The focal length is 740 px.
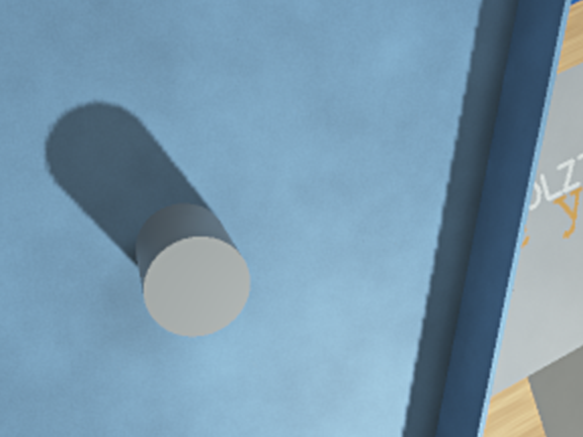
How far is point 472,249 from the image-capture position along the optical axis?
0.321 m

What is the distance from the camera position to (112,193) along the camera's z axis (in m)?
0.277

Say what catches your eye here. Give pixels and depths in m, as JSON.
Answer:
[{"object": "cylinder", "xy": [191, 272], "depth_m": 0.246}, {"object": "tray", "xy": [128, 85], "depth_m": 0.268}]

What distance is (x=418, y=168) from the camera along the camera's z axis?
0.306 m

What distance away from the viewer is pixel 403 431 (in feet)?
1.111

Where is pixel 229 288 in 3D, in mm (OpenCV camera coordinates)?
(-20, 23, 250)

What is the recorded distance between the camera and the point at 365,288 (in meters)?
0.314

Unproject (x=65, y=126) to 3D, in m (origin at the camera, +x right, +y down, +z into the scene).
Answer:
(-0.079, -0.033, 0.267)

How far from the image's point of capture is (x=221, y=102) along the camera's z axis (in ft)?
0.912

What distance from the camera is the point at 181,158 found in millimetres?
280

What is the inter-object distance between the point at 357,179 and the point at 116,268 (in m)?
0.100

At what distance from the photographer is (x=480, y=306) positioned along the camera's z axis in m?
0.312
